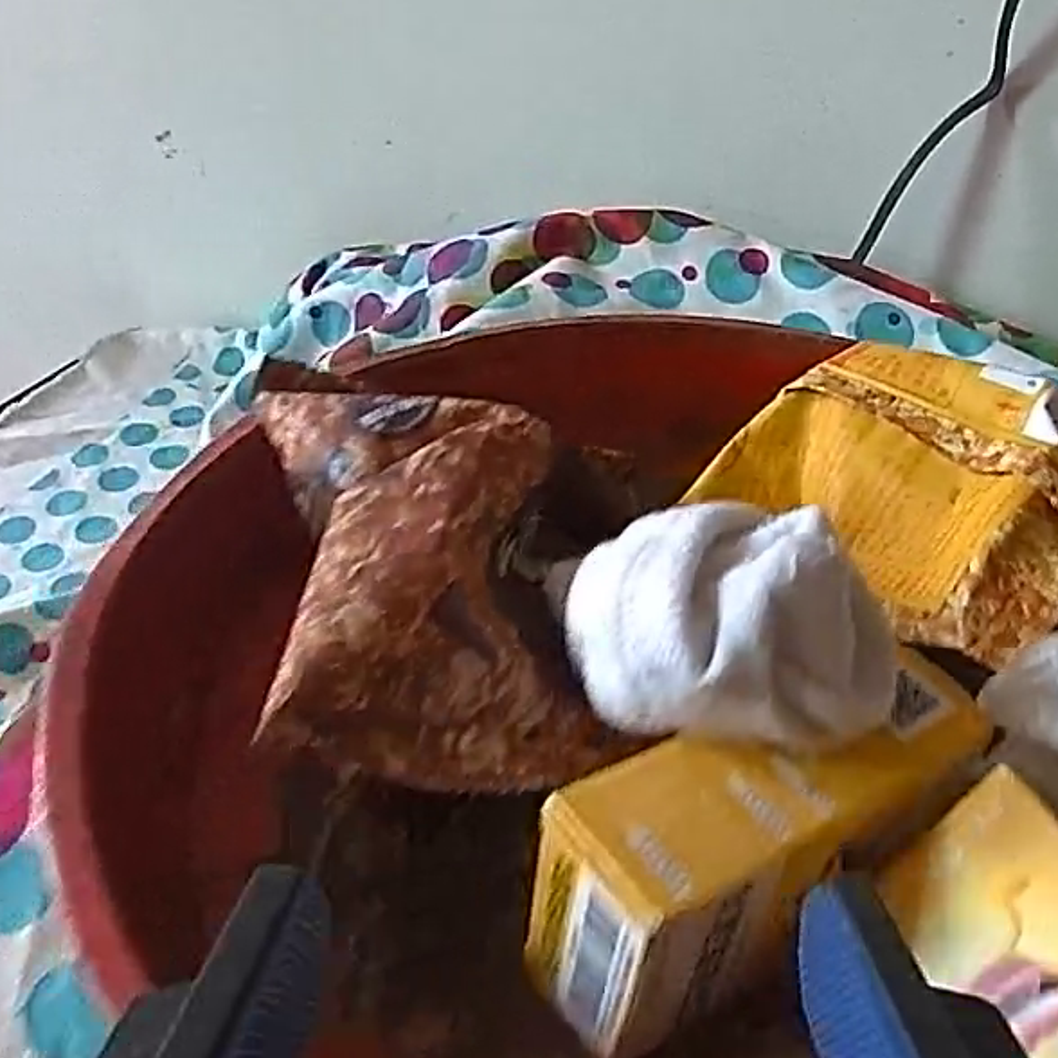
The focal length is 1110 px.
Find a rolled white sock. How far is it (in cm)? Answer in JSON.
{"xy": [726, 621], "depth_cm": 18.1}
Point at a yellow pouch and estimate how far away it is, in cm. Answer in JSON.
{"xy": [920, 475], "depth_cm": 27.5}
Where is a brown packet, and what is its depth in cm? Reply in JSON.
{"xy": [429, 612], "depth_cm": 20.6}
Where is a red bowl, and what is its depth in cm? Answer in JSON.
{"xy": [150, 792], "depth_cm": 22.4}
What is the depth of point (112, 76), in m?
0.634
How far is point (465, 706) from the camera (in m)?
0.210
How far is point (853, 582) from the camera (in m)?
0.194
